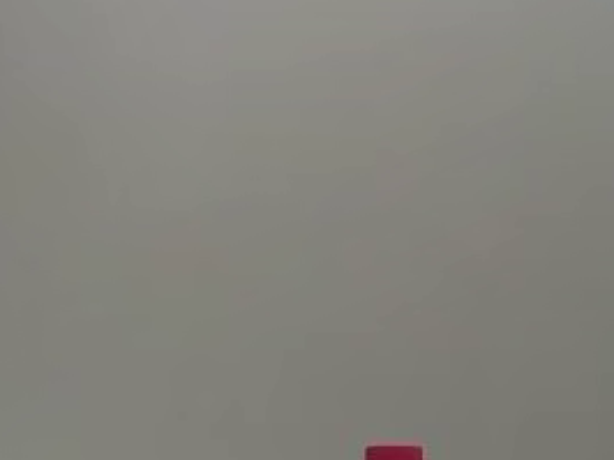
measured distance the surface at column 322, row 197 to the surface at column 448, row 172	7.1 cm
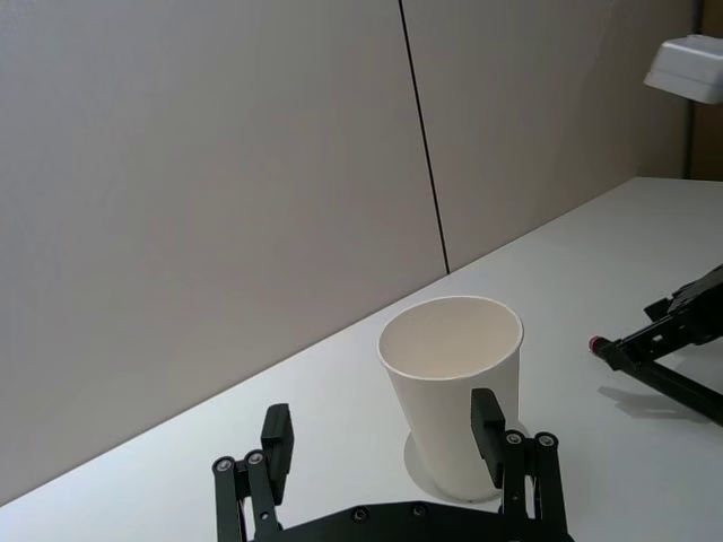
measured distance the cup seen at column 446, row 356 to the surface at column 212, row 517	20.7 cm
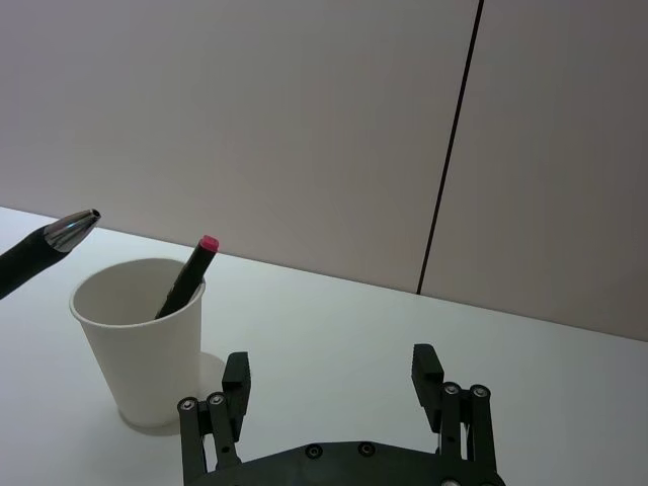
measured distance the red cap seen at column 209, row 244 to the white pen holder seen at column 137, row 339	7.7 cm
